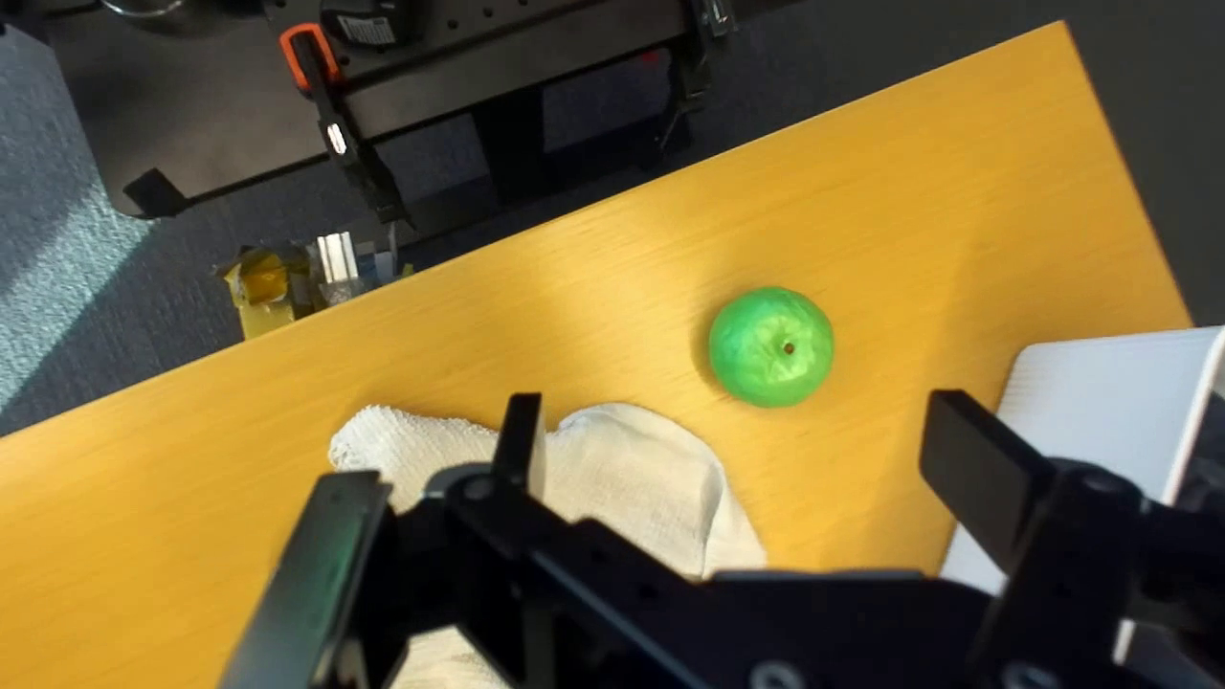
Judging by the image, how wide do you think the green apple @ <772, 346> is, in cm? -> 7.8
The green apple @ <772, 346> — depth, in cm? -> 43.1
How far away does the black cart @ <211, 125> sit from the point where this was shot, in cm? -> 47.1
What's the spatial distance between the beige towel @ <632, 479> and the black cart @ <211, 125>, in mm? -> 368
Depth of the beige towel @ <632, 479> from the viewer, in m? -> 0.470
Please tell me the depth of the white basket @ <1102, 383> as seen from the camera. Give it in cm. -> 42.5
